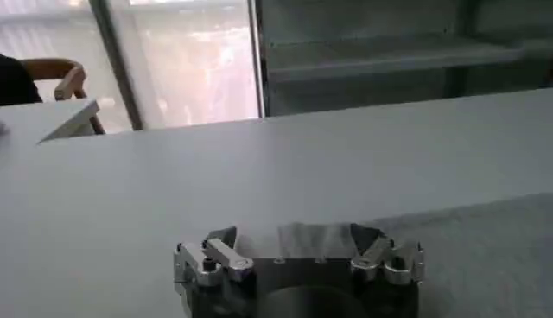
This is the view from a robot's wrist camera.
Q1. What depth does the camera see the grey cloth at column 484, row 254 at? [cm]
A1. 19.6 cm

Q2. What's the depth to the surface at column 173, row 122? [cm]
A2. 163.3 cm

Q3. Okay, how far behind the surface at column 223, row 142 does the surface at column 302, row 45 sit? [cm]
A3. 86.7 cm

